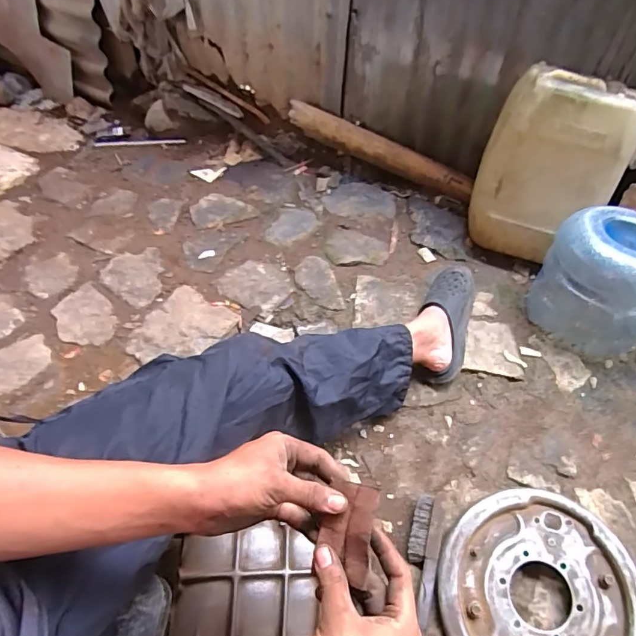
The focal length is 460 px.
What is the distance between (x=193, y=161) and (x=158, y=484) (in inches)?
45.06

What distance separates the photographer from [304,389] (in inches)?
26.77

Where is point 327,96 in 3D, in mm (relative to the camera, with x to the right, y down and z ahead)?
(29, -624, 1324)

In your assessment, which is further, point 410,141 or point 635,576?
point 410,141

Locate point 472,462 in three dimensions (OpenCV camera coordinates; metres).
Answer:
(0.286, 0.266, 0.823)

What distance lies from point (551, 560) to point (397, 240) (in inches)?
30.65

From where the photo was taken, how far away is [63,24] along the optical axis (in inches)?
53.29

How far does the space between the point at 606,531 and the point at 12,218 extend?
1.389 m

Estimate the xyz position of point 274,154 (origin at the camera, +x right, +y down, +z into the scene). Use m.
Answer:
(-0.120, -0.468, 1.353)

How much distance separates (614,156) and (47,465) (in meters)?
1.071

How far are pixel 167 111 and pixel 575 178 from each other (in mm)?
1084

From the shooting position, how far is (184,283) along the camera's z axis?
1059 mm

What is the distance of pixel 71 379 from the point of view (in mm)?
915

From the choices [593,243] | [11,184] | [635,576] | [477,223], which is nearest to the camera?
[635,576]

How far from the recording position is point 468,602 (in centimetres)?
66.2

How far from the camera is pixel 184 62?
143.2cm

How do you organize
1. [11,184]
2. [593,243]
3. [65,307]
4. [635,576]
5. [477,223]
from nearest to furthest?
[635,576]
[593,243]
[65,307]
[477,223]
[11,184]

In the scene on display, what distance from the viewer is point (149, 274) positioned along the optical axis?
1059mm

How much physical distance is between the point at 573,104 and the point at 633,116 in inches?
4.47

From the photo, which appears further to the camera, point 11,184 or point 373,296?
point 11,184

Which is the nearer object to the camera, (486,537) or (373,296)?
(486,537)

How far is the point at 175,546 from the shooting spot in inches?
28.86

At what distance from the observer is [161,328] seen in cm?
97.6
